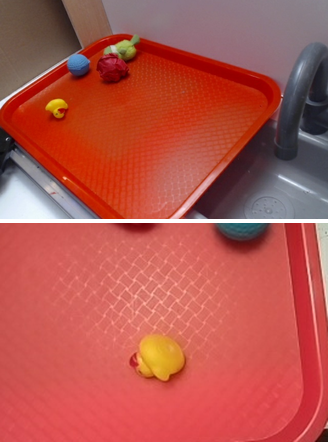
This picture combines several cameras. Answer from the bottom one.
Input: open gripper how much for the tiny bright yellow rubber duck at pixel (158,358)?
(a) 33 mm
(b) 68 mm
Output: a
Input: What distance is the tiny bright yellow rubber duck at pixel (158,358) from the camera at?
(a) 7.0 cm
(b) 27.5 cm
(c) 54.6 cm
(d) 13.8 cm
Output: b
